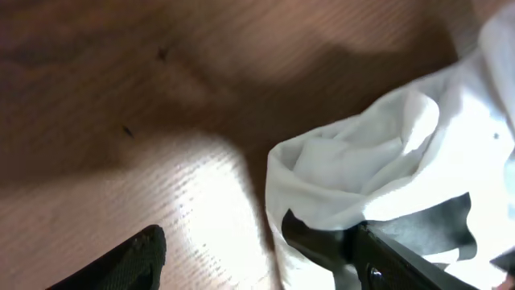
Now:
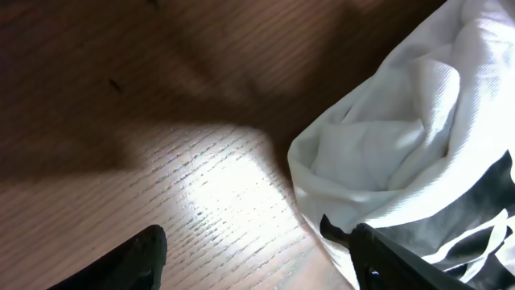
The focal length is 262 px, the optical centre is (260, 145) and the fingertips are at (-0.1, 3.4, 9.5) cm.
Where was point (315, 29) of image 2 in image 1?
[306, 56]
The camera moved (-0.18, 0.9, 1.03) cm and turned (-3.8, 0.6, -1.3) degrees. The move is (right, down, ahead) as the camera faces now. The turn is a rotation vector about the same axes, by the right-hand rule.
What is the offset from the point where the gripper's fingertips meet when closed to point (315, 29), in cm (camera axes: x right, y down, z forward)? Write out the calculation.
In image 1: (306, 56)
Lens distortion: small
Corrected for the turn = (306, 56) rotated by (3.8, -0.6, 1.3) degrees = (307, 37)
Shift in x = 307 − 315 = -8 px, too small to triangulate
Depth by eye ≈ 13.1 cm
Right of the camera = (x − centre x) × depth / focal length = (315 − 260) × 13.1 / 262 = 2.8 cm
Down from the camera = (y − centre y) × depth / focal length = (29 − 145) × 13.1 / 262 = -5.8 cm
Offset = (right, down, depth) − fingertips = (2.8, -5.8, 13.1) − (-0.1, 3.4, 9.5) = (2.9, -9.2, 3.6) cm
Would the fingertips close on that exact spot? no
